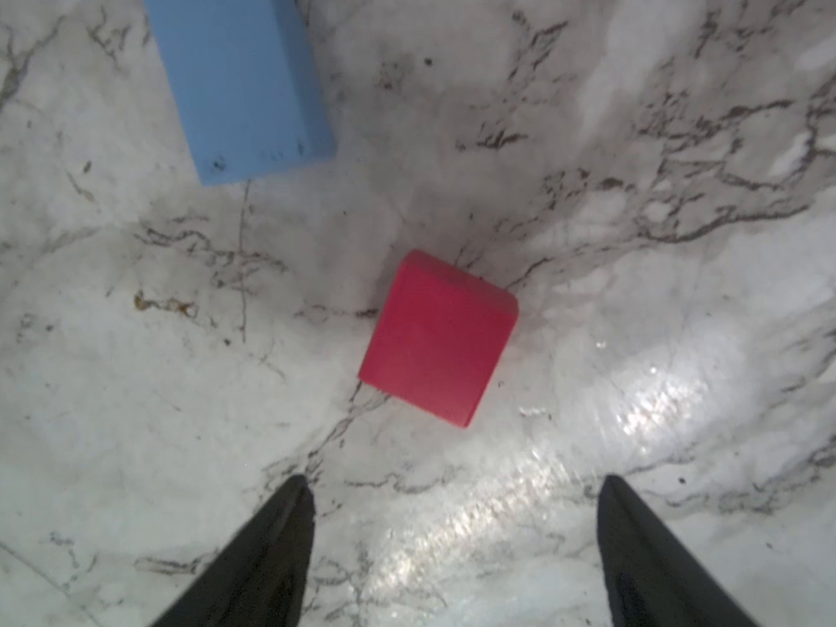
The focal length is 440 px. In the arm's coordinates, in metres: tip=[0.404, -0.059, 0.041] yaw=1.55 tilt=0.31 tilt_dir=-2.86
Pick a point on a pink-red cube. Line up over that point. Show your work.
Pink-red cube: at (438, 339)
Going straight down, the gripper lands at: (463, 429)
Gap right in the image ≈ -0.005 m
Gap up in the image ≈ 0.031 m
Image right, in the arm's axes = (cos(yaw), sin(yaw)) = (cos(1.55), sin(1.55)) = (0.021, 1.000)
Image up, in the arm's axes = (-sin(yaw), cos(yaw)) = (-1.000, 0.021)
Move = gap right * image right + gap up * image up = -0.005 * (0.021, 1.000) + 0.031 * (-1.000, 0.021) = (-0.031, -0.004) m
New position = tip + move = (0.404, -0.059) + (-0.031, -0.004) = (0.373, -0.063) m
Length of the move = sqrt((-0.031)^2 + (-0.004)^2) = 0.031 m
Lined up to begin with (within 0.02 m)? 0.031 >= 0.02, so no
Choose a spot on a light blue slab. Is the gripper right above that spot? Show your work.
Light blue slab: at (227, 28)
Going straight down, the gripper lands at: (463, 429)
Gap right in the image ≈ -0.049 m
Gap up in the image ≈ 0.095 m
Image right, in the arm's axes = (cos(yaw), sin(yaw)) = (cos(1.55), sin(1.55)) = (0.021, 1.000)
Image up, in the arm's axes = (-sin(yaw), cos(yaw)) = (-1.000, 0.021)
Move = gap right * image right + gap up * image up = -0.049 * (0.021, 1.000) + 0.095 * (-1.000, 0.021) = (-0.096, -0.047) m
New position = tip + move = (0.404, -0.059) + (-0.096, -0.047) = (0.308, -0.106) m
Length of the move = sqrt((-0.096)^2 + (-0.047)^2) = 0.107 m
Lined up (within 0.02 m)? 0.107 >= 0.02, so no
